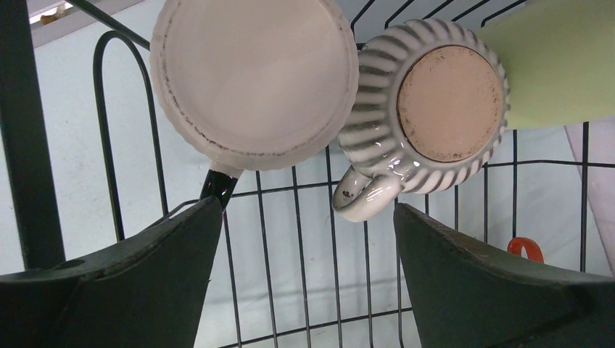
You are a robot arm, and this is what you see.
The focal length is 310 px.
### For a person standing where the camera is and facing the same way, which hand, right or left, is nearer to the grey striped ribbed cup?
Right

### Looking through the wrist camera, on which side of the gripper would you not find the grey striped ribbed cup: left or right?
Left

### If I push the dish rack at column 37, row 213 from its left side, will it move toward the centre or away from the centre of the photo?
Toward the centre

